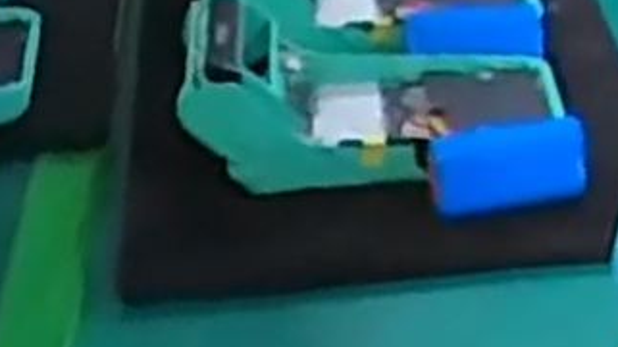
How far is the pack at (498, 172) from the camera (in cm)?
59.9
